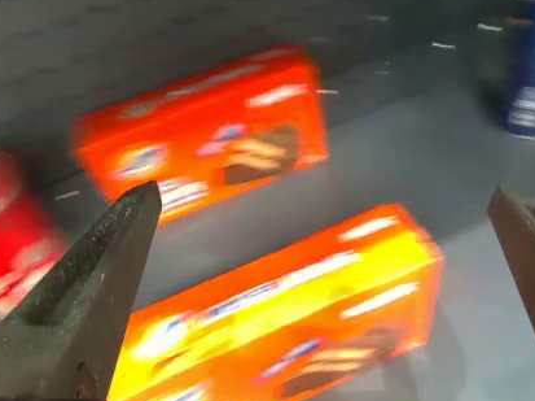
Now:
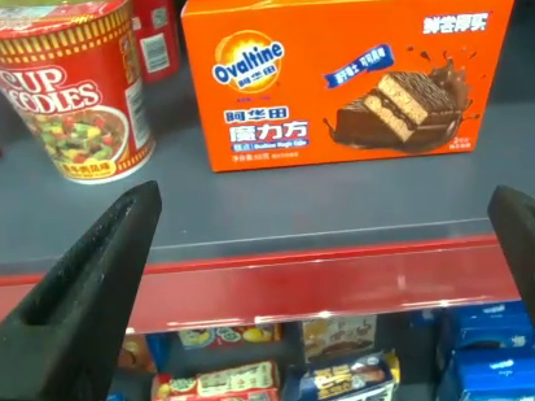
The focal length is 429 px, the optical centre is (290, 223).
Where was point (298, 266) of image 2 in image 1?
out of view
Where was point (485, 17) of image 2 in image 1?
[408, 285]
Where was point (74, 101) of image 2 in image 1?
out of view
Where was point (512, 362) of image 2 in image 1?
out of view
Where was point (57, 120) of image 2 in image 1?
out of view
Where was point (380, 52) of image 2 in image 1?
[307, 345]
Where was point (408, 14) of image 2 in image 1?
[328, 316]
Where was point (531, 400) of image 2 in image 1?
out of view
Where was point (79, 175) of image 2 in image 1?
out of view
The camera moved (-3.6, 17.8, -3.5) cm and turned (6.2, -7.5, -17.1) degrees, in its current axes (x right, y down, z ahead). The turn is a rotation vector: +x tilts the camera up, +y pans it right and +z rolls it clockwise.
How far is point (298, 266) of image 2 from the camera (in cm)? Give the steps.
Match in image 1: out of view, so can't triangulate
Depth ≈ 23.5 cm
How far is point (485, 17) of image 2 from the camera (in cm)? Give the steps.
Match in image 1: (408, 285)
Lens distortion: small
Without the rotation = (408, 285) rotated by (-6.2, 7.5, 17.1) degrees = (441, 380)
Disparity in y = 380 - 17 = 363 px
Pixels from centre = 380 - 223 = 157 px
Depth = (focal length * move down - pixels from centre * move ahead) / disparity = (429 * 17.8 - 157 * (-3.5)) / 363 = (7636.2 - (-549.5)) / 363 = 8185.7 / 363 = 22.6 cm
